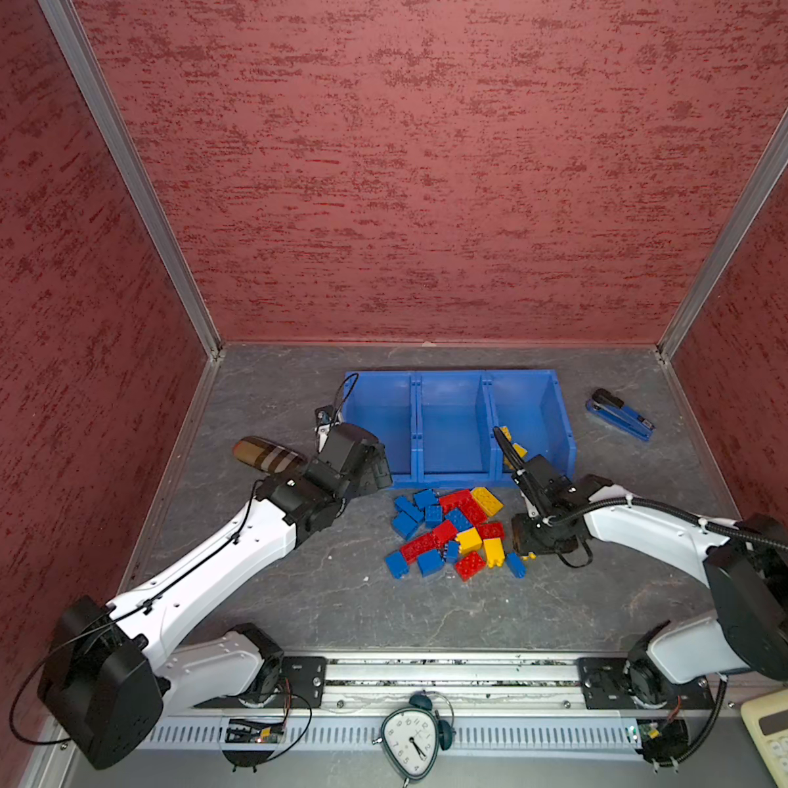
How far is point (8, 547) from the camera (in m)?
0.660
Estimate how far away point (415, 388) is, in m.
1.009
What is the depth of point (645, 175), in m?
0.912
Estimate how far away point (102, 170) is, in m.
0.845
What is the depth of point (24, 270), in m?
0.678
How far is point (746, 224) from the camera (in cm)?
97.3
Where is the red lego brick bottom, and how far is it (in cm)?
(467, 567), 86.2 cm
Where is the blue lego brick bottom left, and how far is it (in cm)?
(396, 563), 88.2 cm
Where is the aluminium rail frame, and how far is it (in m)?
(491, 721), 0.737 m
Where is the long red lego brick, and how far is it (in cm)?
(448, 531), 91.2 cm
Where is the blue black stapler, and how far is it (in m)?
(609, 408), 1.076 m
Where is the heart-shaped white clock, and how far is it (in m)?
(412, 737), 0.681 m
